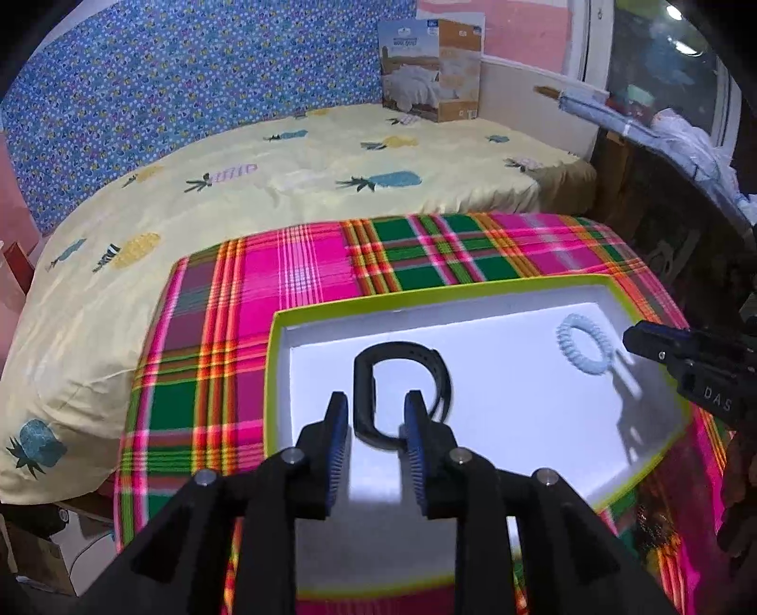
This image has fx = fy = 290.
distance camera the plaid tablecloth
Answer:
15.7 centimeters
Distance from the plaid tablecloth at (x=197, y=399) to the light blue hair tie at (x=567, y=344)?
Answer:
25.9 centimeters
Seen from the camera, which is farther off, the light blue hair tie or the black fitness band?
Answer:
the light blue hair tie
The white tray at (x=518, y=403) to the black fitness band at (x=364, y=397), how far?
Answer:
9.5 centimeters
